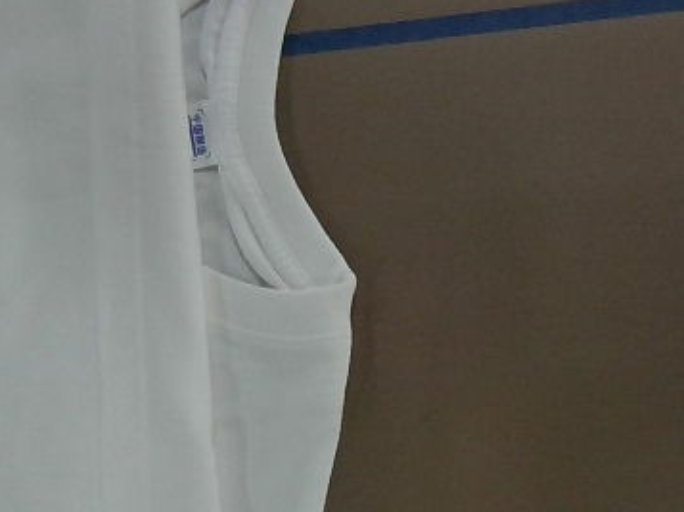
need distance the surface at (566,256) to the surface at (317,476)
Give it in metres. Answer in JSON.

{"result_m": 0.147}

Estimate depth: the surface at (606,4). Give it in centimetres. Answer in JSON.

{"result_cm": 39.7}

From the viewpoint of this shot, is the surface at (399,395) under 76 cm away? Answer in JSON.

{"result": true}

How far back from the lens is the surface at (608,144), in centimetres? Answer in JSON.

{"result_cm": 38.9}

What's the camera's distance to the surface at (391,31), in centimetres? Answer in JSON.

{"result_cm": 41.0}

